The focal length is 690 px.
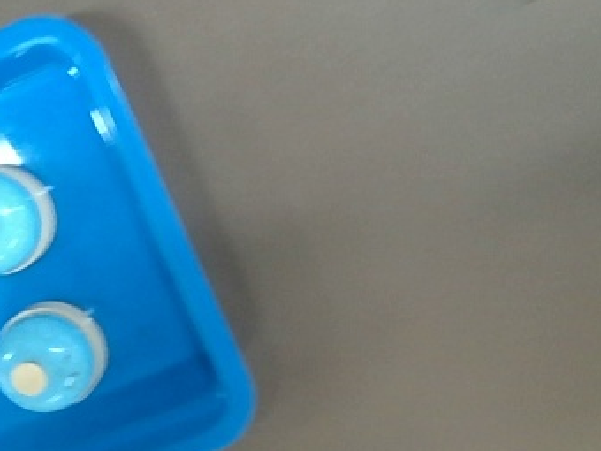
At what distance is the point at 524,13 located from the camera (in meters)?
0.379

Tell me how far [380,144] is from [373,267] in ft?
0.239

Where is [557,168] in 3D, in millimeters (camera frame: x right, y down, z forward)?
(147, -32, 396)

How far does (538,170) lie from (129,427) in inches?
11.45

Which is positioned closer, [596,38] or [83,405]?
[596,38]

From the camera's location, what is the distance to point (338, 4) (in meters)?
0.379

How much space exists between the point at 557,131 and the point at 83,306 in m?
0.296

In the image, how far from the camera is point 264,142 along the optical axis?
0.394 m

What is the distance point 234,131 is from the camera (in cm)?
39.3

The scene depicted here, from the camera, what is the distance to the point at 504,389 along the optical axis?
0.422 meters

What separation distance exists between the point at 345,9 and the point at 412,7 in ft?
0.121

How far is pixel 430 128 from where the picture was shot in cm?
39.2

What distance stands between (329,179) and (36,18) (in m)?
0.180

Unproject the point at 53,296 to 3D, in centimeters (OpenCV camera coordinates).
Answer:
(-15.0, 4.3, 41.0)

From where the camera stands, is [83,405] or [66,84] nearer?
[66,84]

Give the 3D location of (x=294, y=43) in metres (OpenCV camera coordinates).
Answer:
(-0.004, -0.101, 0.383)

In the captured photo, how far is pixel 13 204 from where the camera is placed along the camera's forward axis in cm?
37.0

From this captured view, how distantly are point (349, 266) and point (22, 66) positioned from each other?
8.51 inches

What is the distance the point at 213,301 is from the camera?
379 millimetres

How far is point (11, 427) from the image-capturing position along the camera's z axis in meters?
0.428
